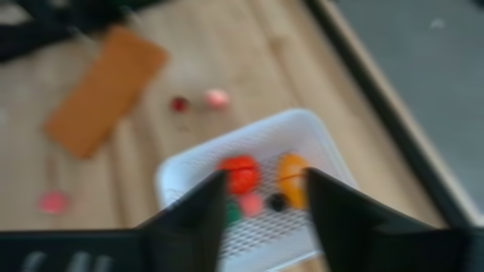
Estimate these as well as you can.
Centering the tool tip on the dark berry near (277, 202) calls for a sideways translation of 2.9 centimeters to the right.
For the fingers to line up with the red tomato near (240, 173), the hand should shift 1.9 centimeters to the left.
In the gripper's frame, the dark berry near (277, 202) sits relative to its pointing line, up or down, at 13.5 centimeters down.
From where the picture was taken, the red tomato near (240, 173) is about 30.4 centimeters away.
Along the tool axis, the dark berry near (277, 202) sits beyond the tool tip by 17.3 centimeters.
